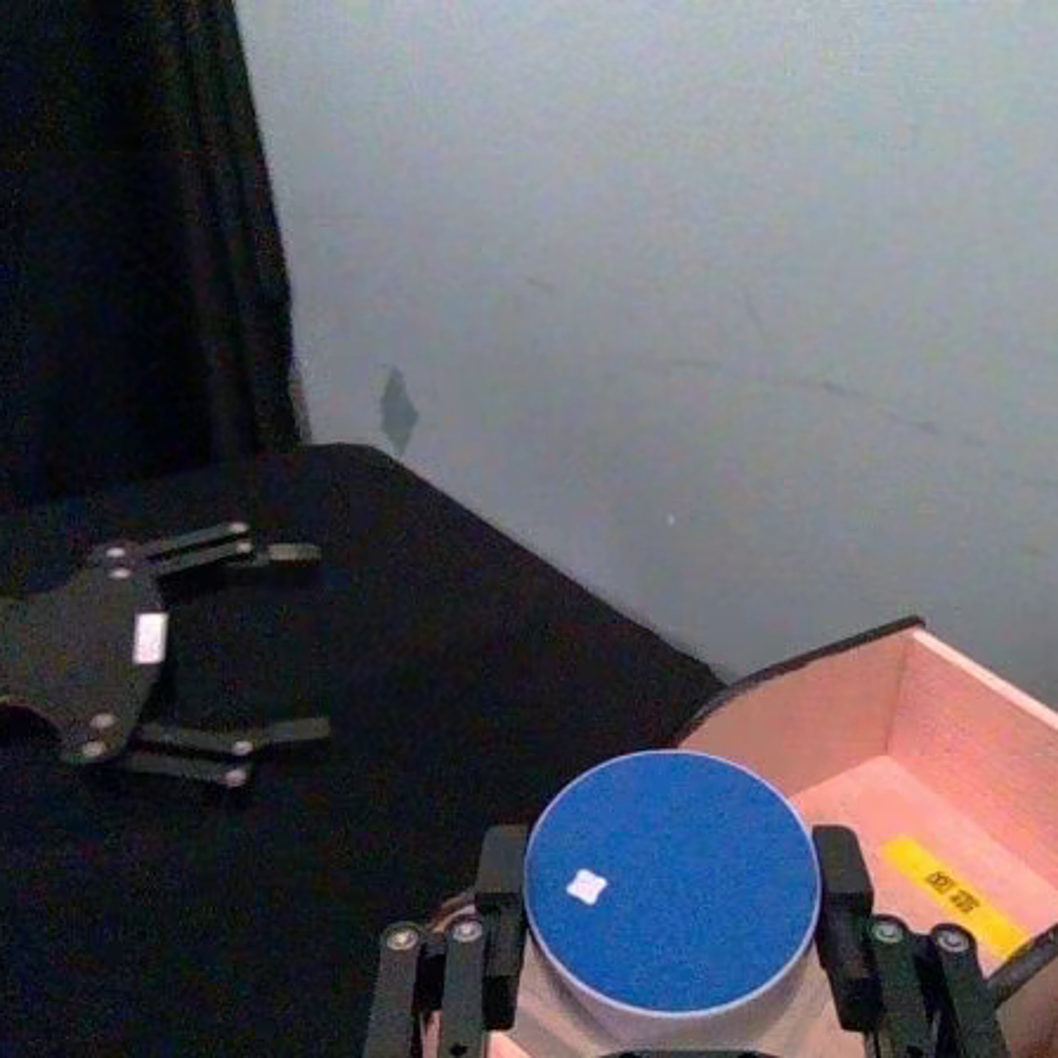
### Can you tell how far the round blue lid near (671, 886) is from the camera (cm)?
14.4 centimetres

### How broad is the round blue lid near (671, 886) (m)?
0.046 metres

